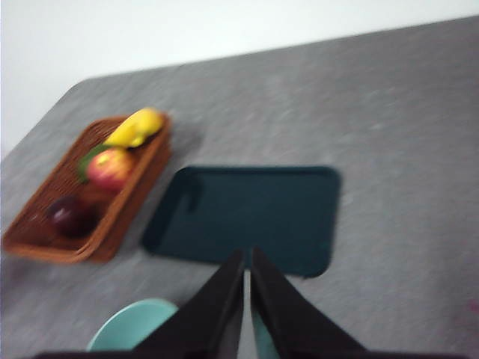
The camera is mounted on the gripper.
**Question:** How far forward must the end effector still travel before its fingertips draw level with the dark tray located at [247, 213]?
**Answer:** 30.7 centimeters.

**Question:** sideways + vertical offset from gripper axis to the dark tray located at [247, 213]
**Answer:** Right by 0.2 centimeters; down by 13.9 centimeters.

